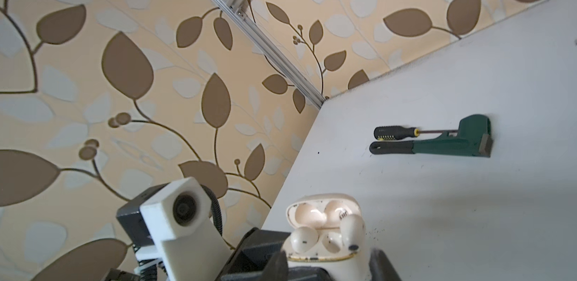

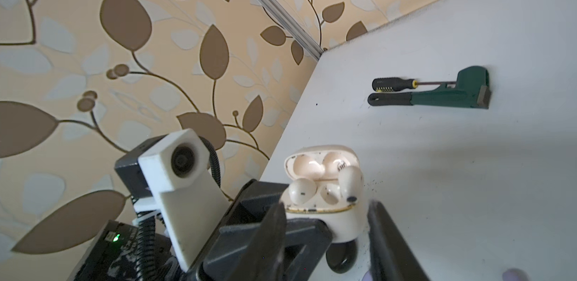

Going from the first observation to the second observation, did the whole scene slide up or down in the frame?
Up.
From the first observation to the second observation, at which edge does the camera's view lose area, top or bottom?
Top.
